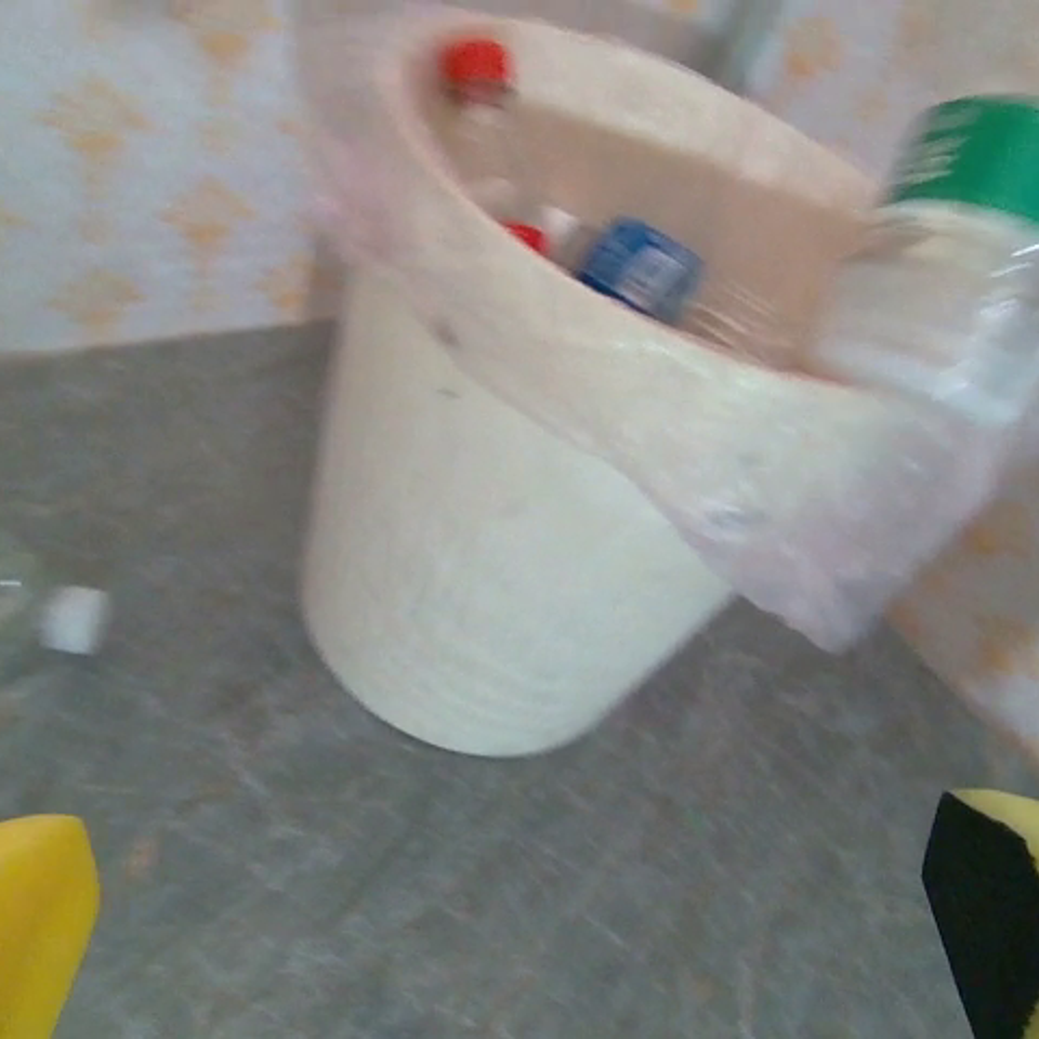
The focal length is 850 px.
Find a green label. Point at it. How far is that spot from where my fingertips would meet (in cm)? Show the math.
Where the fingertips would meet: at (506, 836), depth ≈ 9.4 cm
Green label: at (1037, 161), depth ≈ 24.1 cm
Ahead = object depth − fingertip depth = 24.1 − 9.4 = 14.7 cm
Right of the fingertips ≈ 15.4 cm
Down from the fingertips ≈ -13.8 cm
Total distance = √(ahead² + right² + down²) = √(14.7² + 15.4² + (-13.8)²) = 25.4 cm
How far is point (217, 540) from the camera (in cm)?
51.6
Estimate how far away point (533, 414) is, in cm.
28.7
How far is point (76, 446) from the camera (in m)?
0.53
